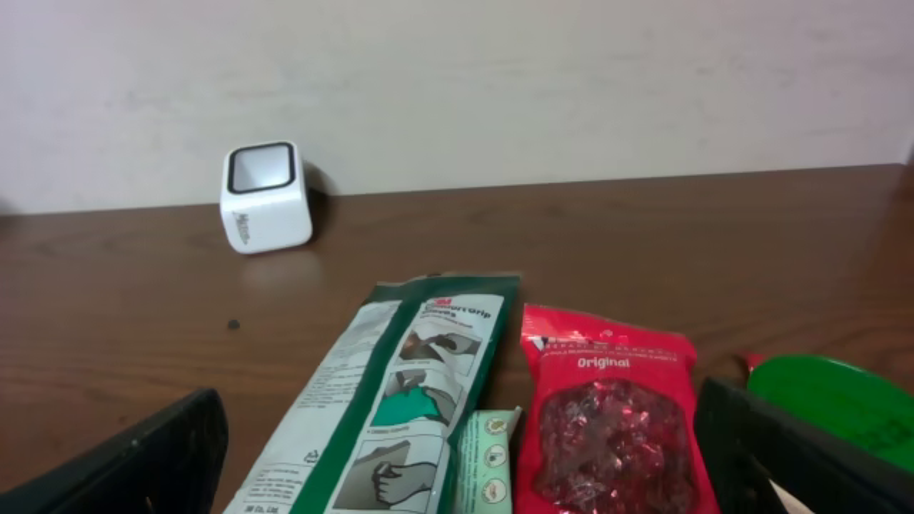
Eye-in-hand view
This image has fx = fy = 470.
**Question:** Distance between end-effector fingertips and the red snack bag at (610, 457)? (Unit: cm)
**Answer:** Measured at the fingertips, my distance to the red snack bag at (610, 457) is 17.5 cm.

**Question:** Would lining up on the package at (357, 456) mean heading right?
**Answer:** no

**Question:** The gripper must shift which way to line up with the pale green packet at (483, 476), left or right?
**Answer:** The pale green packet at (483, 476) lies to the gripper's right.

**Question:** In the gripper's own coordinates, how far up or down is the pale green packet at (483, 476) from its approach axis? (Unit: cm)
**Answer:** For the arm to point straight at the pale green packet at (483, 476), its up/down shift in the gripper frame is 12.7 cm down.

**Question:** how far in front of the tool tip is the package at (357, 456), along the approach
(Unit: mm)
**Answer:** The package at (357, 456) lies ahead of the gripper tips, along the gripper axis, by 104 mm.

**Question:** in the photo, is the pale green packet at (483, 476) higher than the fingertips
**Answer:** No.

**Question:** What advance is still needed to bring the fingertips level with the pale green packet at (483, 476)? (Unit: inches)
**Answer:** The gripper's remaining advance to be level with the pale green packet at (483, 476) is 3.7 in.

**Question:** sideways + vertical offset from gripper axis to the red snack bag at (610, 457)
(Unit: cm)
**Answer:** The in-plane displacement from the gripper axis to the red snack bag at (610, 457) amounts to 8.0 cm right and 12.0 cm down.

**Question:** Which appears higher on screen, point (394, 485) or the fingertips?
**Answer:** In the frame, the fingertips appear higher than point (394, 485).

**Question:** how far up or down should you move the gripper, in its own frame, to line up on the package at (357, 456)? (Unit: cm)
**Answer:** For the arm to point straight at the package at (357, 456), its up/down shift in the gripper frame is 12.5 cm down.

